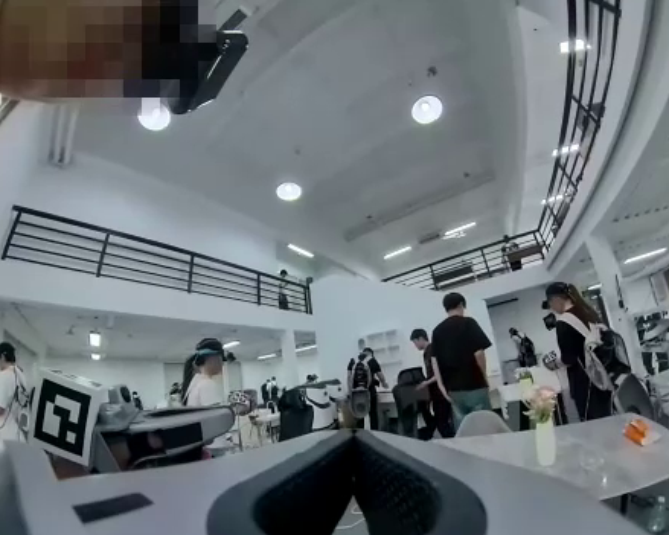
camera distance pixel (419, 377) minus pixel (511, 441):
1.41 m.
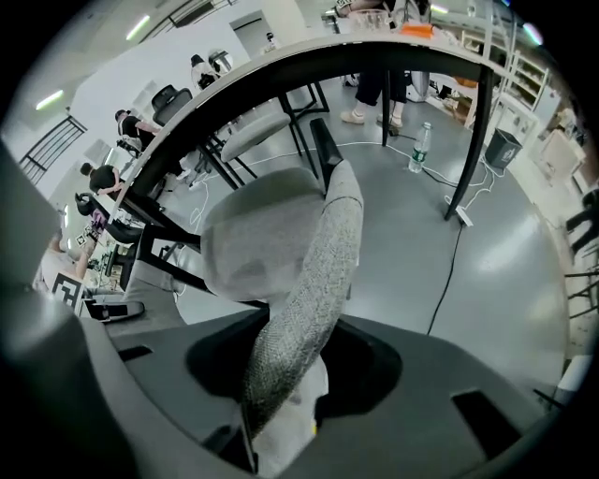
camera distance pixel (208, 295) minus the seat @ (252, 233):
0.55 m.
